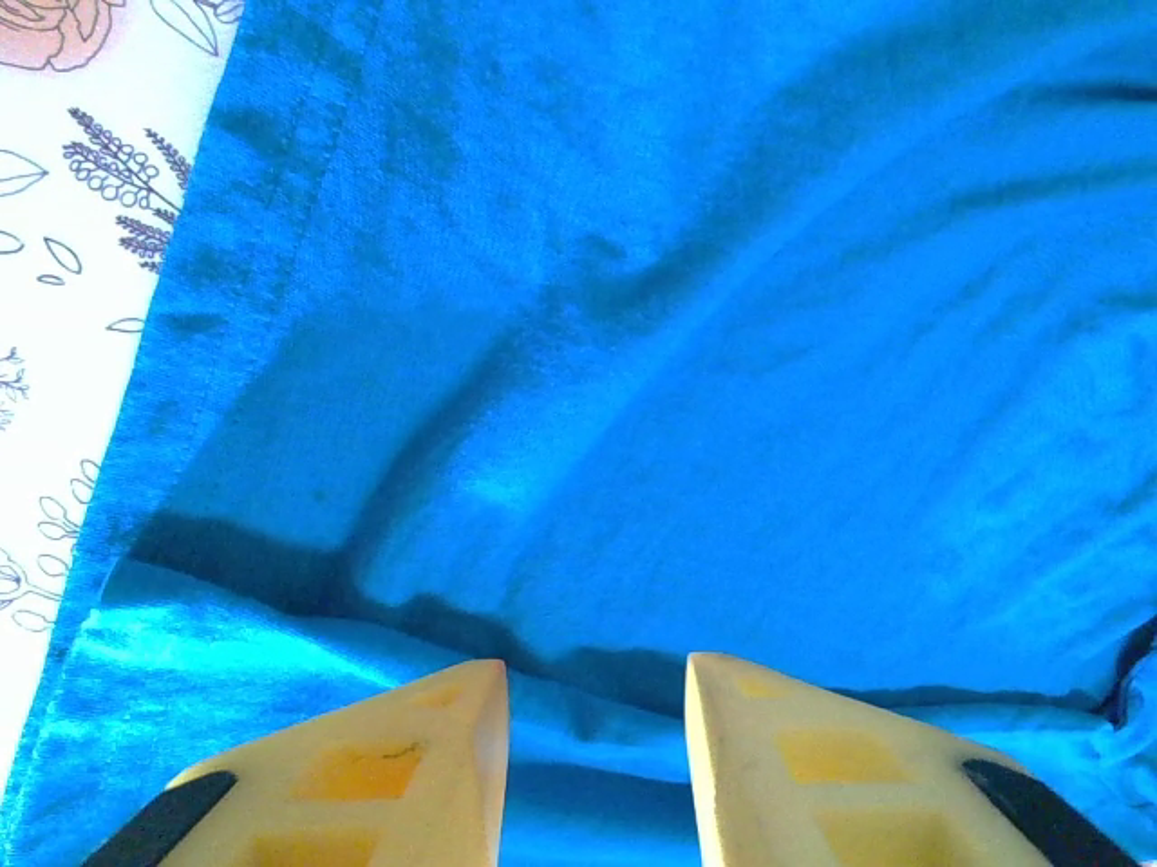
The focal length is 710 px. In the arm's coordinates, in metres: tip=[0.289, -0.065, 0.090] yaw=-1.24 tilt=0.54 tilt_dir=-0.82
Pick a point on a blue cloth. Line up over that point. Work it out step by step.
Blue cloth: pixel (597, 342)
Spot straight below the gripper: (441, 525)
Offset right in the image ≈ 0.039 m
Offset up in the image ≈ 0.037 m
Image right, in the arm's axes = (cos(yaw), sin(yaw)) = (cos(-1.24), sin(-1.24)) = (0.325, -0.946)
Image up, in the arm's axes = (-sin(yaw), cos(yaw)) = (0.946, 0.325)
Move = offset right × image right + offset up × image up = 0.039 × (0.325, -0.946) + 0.037 × (0.946, 0.325) = (0.048, -0.025) m
Target = tip + move = (0.289, -0.065) + (0.048, -0.025) = (0.337, -0.090) m
Length of the move = √(0.048² + (-0.025)²) = 0.054 m
Lined up before moving (within 0.02 m)? 0.054 ≥ 0.02, so no
